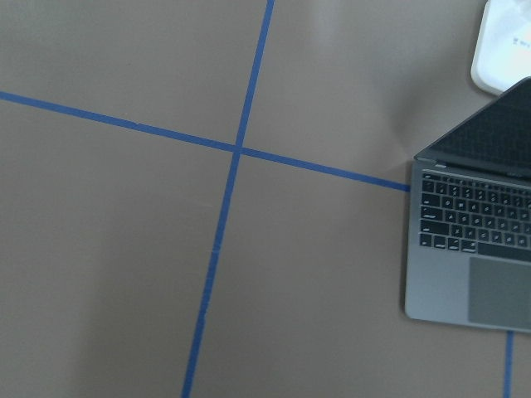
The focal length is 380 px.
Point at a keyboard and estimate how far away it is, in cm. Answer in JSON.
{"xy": [470, 215], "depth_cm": 52.8}
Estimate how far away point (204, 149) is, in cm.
50.7
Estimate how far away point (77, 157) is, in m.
0.485
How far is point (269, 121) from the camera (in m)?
0.525
